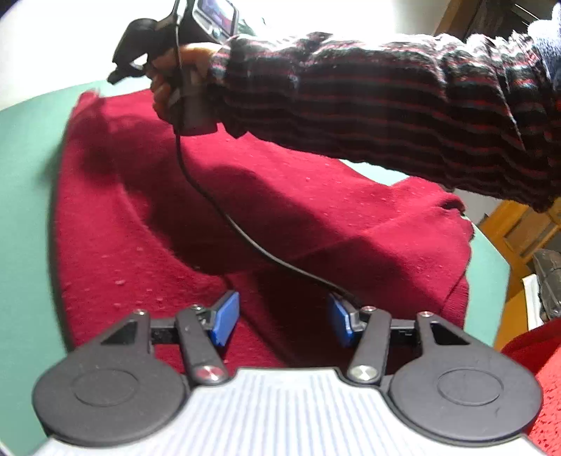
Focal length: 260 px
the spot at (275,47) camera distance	15.6 cm.
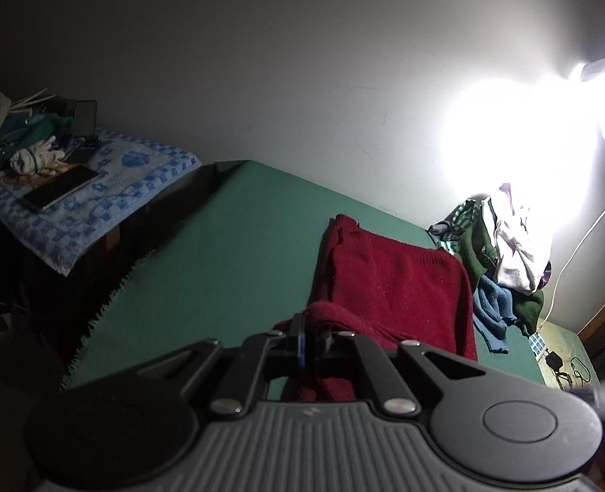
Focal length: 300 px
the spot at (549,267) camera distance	57.7 cm.
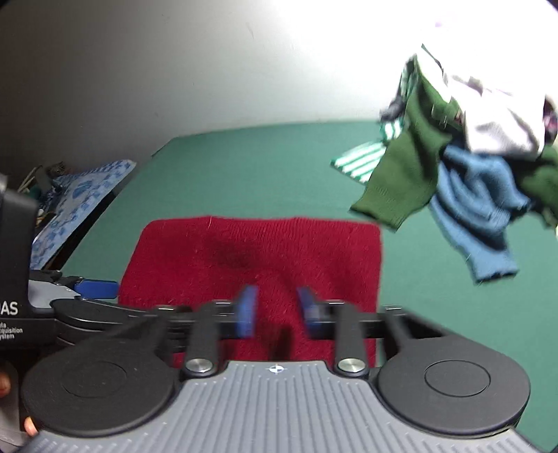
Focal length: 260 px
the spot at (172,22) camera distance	41.3 cm.
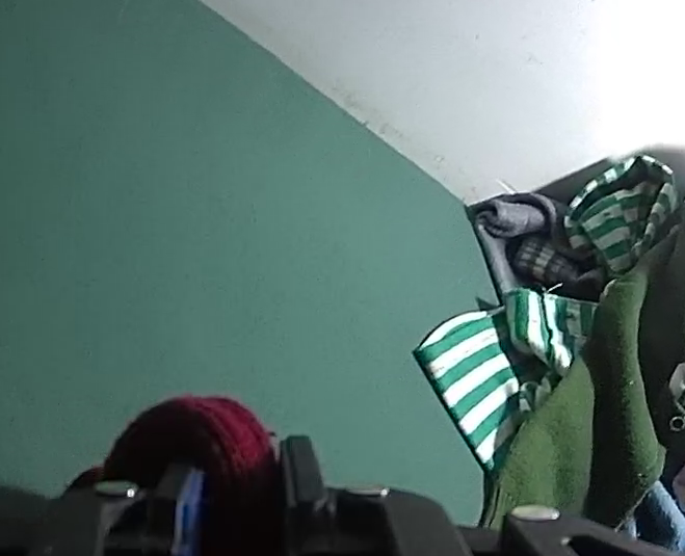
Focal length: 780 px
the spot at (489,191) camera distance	61.5 cm.
